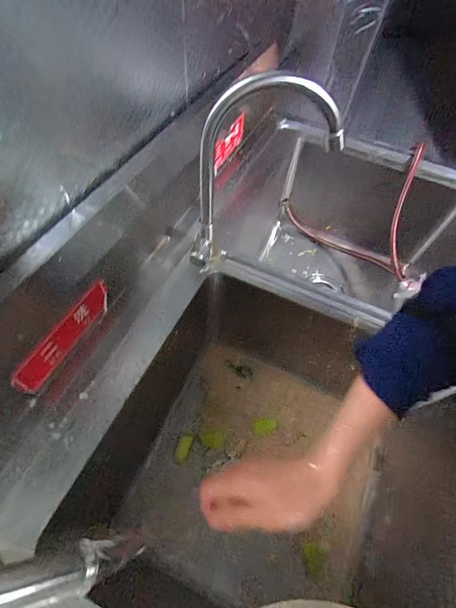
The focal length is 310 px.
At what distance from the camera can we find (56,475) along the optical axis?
13.16 inches

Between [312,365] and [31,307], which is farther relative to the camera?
[312,365]

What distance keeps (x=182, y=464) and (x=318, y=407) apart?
0.28 metres

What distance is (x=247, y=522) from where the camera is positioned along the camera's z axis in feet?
0.91

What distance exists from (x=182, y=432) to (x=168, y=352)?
0.504ft

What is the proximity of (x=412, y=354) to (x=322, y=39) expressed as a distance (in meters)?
0.59

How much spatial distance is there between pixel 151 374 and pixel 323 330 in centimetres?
34.9

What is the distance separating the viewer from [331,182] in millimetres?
780

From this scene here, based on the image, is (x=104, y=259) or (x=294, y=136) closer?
(x=104, y=259)

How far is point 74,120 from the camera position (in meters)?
0.78

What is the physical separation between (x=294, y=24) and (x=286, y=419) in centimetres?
69.3

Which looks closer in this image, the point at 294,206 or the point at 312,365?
the point at 312,365

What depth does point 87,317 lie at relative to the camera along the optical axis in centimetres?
40.3

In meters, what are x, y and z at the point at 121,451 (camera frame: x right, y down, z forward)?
(-0.181, 0.249, 0.533)

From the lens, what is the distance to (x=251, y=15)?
0.54m

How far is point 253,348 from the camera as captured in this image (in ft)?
2.16

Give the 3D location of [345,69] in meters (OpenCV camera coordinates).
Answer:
(0.272, -0.546, 0.731)

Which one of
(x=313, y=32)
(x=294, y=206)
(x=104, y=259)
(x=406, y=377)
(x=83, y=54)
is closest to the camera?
(x=406, y=377)

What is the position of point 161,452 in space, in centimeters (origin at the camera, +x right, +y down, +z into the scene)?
(-11.8, 26.3, 55.7)

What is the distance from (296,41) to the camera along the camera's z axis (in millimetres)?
570

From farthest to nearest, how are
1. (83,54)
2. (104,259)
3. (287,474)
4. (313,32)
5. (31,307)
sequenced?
(83,54) → (313,32) → (104,259) → (31,307) → (287,474)

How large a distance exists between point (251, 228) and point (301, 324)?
1.234ft

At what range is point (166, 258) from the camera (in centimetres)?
50.2
